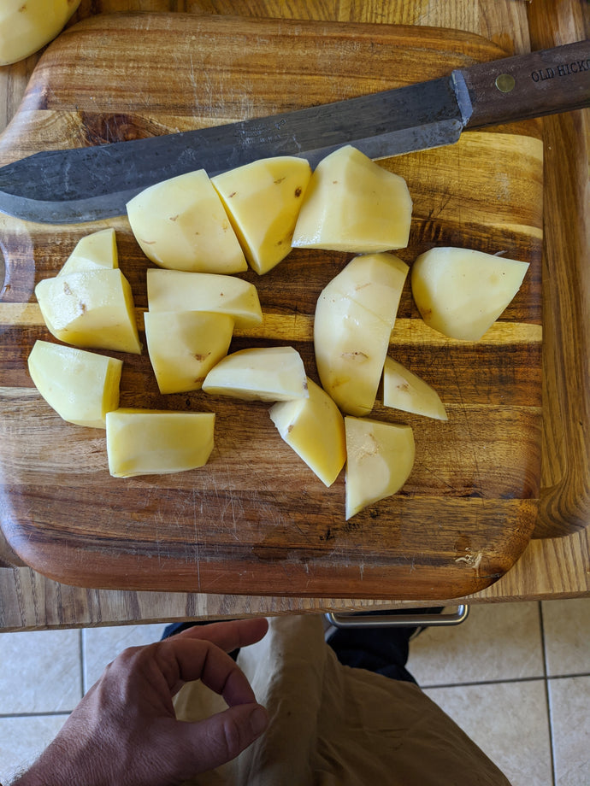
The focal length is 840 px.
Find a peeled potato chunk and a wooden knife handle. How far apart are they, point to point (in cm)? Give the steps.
Peeled potato chunk: at (356, 328), depth ≈ 43.0 cm
Wooden knife handle: at (528, 85), depth ≈ 43.8 cm
Gap in the image plane ≈ 15.6 cm
Depth gap = 43.8 - 43.0 = 0.8 cm
Total distance = √(gap in the image plane² + depth gap²) = √(15.6² + 0.8²) = 15.6 cm
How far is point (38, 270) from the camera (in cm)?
44.0
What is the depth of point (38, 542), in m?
0.433
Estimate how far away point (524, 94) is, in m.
0.438
